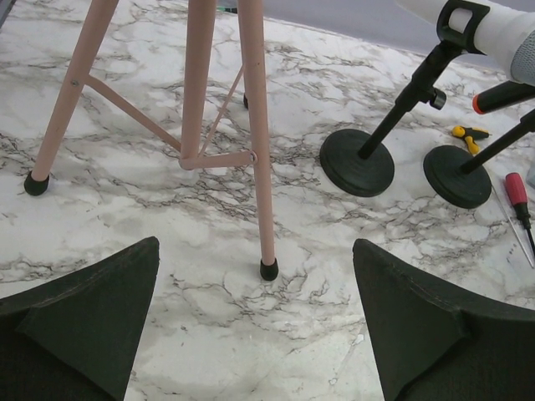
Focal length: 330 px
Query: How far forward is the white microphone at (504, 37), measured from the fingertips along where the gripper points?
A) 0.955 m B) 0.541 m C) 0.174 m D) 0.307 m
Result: C
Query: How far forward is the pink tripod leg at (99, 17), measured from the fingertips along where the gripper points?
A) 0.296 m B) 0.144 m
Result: B
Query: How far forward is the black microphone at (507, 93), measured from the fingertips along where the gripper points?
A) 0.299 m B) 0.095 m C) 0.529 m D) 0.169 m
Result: A
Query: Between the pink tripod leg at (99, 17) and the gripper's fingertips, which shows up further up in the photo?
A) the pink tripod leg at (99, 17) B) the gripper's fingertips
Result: A
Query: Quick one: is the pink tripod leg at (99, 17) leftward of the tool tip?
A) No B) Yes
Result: B
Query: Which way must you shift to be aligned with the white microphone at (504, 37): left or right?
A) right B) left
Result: A
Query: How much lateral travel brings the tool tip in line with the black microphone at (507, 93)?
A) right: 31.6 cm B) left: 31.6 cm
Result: A
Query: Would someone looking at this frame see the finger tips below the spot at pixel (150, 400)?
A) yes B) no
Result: B
